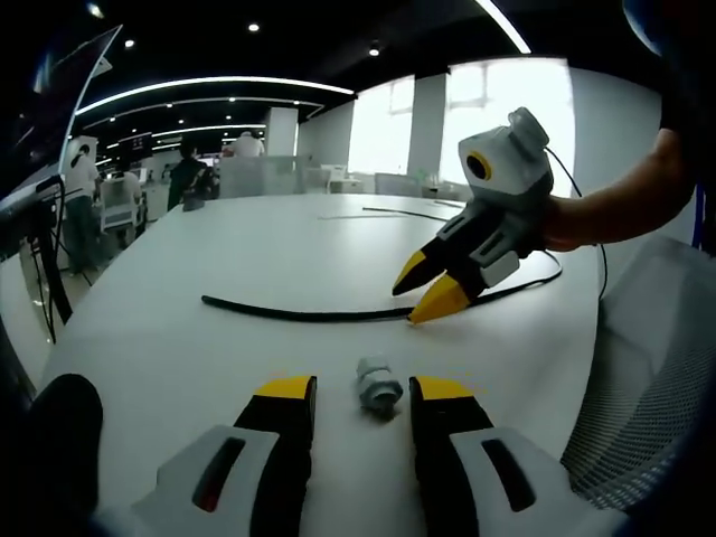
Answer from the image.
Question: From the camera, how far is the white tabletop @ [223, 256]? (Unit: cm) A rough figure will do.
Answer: about 29 cm

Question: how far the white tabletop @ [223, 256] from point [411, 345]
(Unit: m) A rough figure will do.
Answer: about 0.28 m

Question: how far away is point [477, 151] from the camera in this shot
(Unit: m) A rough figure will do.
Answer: about 0.16 m

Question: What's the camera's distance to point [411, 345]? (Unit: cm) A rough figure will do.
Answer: about 17 cm

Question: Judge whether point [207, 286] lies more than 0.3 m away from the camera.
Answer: no

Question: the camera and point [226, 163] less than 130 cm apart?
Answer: yes

